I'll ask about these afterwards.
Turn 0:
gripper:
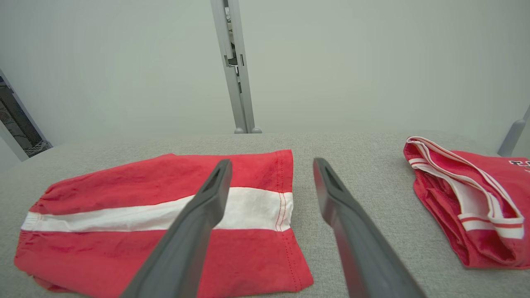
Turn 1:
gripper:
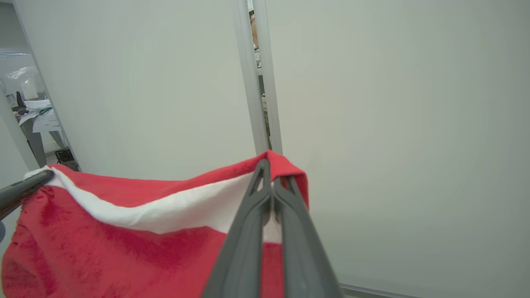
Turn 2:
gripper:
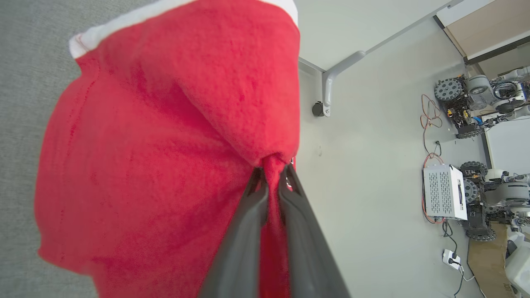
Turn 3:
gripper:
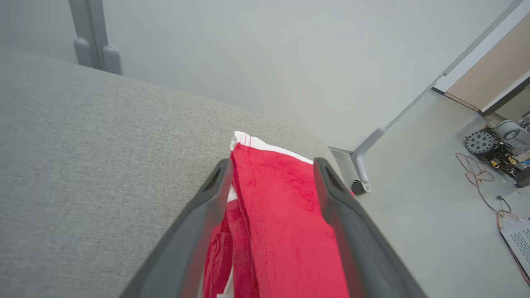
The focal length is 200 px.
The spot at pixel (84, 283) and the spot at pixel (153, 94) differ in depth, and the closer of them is the spot at pixel (84, 283).
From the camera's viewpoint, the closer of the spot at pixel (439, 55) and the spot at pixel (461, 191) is the spot at pixel (439, 55).
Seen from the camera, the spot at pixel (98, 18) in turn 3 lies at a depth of 483 mm.
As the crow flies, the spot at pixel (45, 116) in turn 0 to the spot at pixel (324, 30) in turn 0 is 1257 mm.
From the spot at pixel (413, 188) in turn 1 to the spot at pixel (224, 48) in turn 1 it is 593 mm.
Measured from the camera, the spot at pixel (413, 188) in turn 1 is 487 mm away.
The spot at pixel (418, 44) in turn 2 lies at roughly 1919 mm from the camera.
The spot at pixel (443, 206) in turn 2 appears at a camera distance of 1242 mm.
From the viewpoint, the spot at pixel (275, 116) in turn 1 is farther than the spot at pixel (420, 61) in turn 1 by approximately 151 mm.
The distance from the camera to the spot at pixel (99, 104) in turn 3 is 252 mm.
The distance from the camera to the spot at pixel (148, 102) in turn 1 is 704 mm.
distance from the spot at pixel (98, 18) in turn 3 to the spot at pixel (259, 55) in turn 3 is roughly 411 mm
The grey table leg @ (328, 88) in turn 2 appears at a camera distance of 873 mm.
